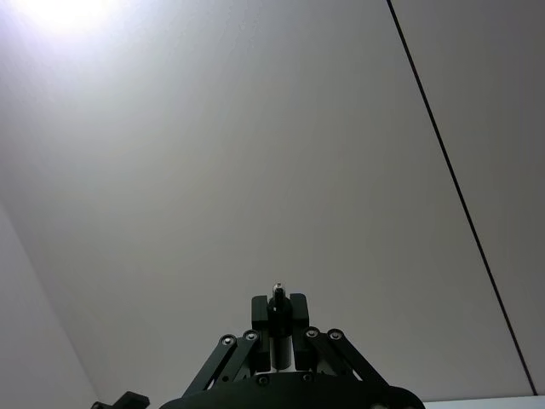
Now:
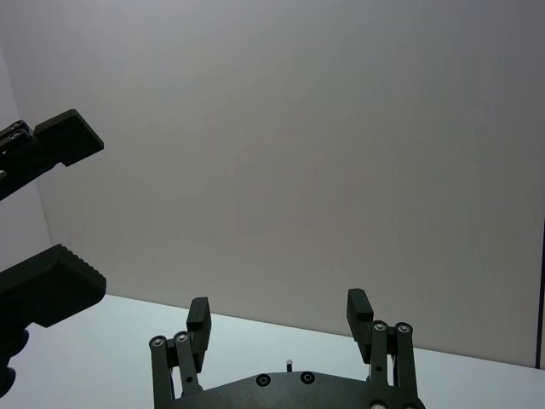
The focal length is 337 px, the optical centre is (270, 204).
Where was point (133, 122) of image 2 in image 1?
[136, 267]
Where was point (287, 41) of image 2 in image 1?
[244, 182]
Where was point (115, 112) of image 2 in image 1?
[118, 262]
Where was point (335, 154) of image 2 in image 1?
[309, 260]
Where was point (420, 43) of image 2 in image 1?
[345, 165]
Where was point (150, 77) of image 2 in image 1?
[141, 230]
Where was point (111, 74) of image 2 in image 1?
[107, 233]
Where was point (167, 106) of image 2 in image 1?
[161, 250]
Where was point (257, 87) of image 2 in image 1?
[231, 220]
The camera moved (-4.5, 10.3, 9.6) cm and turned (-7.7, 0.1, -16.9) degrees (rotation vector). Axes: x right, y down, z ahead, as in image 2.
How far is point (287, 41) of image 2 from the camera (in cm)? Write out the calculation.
In image 1: (244, 182)
Lens distortion: small
With the camera's turn undone = (244, 182) rotated by (7.7, -0.1, 16.9) degrees = (257, 130)
Shift in y = 130 − 41 = 89 px
Pixels from centre = 130 − 204 = -74 px
Depth = (focal length × move down − pixels from centre × move ahead) ÷ shift = (337 × 10.3 − (-74) × 9.6) ÷ 89 = (3471.1 − (-710.4)) ÷ 89 = 4181.5 ÷ 89 = 47.0 cm
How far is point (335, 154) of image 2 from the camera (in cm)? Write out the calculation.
In image 1: (309, 260)
Lens distortion: small
With the camera's turn undone = (309, 260) rotated by (7.7, -0.1, 16.9) degrees = (297, 223)
Shift in y = 223 − 154 = 69 px
Pixels from centre = 223 − 204 = 19 px
Depth = (focal length × move down − pixels from centre × move ahead) ÷ shift = (337 × 10.3 − 19 × 9.6) ÷ 69 = (3471.1 − 182.4) ÷ 69 = 3288.7 ÷ 69 = 47.7 cm
